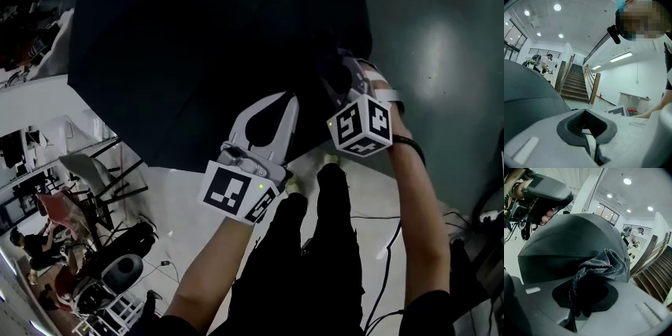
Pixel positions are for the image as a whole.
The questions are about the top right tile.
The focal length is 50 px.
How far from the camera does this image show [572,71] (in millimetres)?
3608

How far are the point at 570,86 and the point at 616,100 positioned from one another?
2352 mm

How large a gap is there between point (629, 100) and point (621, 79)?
1.187 meters

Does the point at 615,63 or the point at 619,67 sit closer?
the point at 619,67

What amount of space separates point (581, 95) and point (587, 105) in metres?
0.579

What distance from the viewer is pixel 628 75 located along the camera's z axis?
1.913 metres

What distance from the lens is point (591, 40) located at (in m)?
4.487

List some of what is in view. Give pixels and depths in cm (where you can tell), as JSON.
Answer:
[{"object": "umbrella", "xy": [514, 89]}, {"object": "staircase", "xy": [576, 82], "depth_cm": 266.7}]

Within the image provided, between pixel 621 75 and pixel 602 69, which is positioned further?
pixel 602 69

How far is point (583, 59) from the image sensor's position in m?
6.443

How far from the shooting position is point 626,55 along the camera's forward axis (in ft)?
5.220

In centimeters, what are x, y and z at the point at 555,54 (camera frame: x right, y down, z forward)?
(-371.3, -347.1, 453.7)

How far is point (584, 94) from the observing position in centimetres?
213.7

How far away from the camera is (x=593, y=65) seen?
174.16 inches

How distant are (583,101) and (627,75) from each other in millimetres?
2288

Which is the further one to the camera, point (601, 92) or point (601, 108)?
point (601, 92)

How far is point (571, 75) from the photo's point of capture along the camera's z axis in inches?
121.37

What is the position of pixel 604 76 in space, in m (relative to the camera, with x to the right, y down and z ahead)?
(1.209, -0.523, 3.600)
